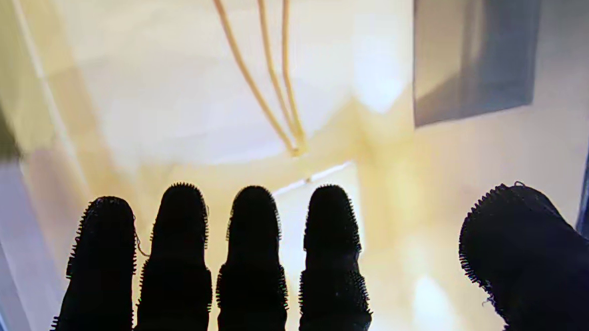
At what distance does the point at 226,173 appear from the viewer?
20.71 inches

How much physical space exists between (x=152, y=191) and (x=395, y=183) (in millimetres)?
483

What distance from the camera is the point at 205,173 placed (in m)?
0.506

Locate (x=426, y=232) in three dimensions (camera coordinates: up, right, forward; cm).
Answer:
(-14.3, 27.0, 79.8)

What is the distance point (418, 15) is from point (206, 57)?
41.6cm

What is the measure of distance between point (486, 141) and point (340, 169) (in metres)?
0.418

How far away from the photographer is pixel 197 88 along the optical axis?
513 mm

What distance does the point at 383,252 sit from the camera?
0.730 metres

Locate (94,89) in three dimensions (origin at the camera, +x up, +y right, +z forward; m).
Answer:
(0.095, -0.247, 0.427)

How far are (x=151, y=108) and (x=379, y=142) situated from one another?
0.431m

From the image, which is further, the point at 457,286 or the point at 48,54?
the point at 457,286

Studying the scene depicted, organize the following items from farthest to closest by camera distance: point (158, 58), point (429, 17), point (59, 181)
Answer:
point (429, 17), point (158, 58), point (59, 181)

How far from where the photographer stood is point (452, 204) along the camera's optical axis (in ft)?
2.777

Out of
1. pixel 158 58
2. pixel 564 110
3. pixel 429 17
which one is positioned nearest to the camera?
pixel 158 58

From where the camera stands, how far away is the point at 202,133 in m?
0.507

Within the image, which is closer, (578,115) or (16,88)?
(16,88)

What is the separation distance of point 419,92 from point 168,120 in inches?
19.81

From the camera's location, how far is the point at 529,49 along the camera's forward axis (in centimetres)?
88.5

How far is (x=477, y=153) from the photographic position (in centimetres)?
87.9

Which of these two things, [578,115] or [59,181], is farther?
[578,115]

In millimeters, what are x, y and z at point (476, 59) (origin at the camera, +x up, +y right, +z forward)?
(212, 363, 816)

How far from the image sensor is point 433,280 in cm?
81.0

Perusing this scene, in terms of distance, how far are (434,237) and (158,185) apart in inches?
23.85
